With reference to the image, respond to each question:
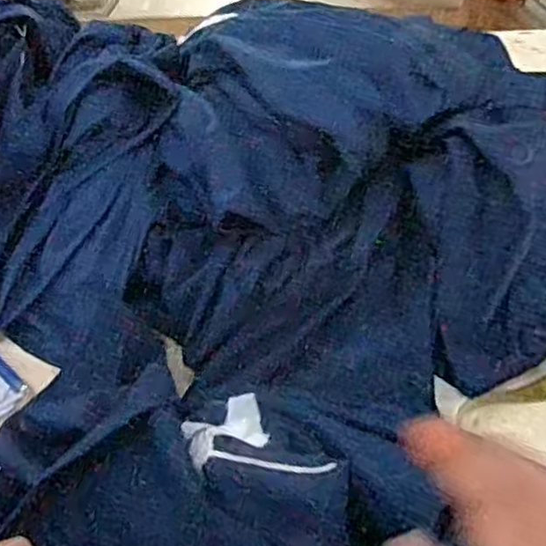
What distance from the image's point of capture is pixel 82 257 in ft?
2.065

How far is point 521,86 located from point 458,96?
111 mm

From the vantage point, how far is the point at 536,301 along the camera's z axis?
615 millimetres

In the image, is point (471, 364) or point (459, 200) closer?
point (471, 364)

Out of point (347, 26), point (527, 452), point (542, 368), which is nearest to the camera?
point (527, 452)

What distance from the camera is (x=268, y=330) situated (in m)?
0.580

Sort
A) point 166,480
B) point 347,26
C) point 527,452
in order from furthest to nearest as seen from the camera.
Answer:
point 347,26 → point 527,452 → point 166,480

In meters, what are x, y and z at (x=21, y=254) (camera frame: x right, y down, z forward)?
(-0.243, -0.018, 0.635)

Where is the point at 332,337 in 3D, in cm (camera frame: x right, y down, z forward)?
(4.3, 4.7, 58.9)

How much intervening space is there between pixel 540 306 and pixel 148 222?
1.087 feet

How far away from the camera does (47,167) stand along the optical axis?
665 mm

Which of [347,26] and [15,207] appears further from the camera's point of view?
[347,26]

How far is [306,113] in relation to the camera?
2.144 feet

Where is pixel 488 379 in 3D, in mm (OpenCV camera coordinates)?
(158, 73, 588)

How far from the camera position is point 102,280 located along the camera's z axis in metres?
0.617

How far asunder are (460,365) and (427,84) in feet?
0.979

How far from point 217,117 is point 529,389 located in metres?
0.335

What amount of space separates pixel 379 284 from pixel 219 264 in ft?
0.453

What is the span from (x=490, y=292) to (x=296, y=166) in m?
0.189

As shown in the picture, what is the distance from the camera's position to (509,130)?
721 millimetres

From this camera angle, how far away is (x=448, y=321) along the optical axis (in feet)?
1.994

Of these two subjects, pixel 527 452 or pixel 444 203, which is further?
pixel 444 203

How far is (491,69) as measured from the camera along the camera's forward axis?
0.803m
